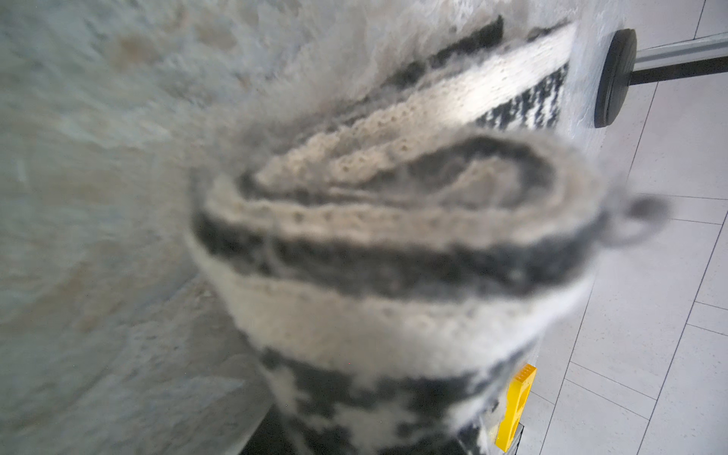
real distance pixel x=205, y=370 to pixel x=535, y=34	250 mm
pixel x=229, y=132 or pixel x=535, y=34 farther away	pixel x=535, y=34
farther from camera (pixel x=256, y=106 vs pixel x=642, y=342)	pixel x=642, y=342
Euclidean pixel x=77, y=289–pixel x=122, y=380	24 mm
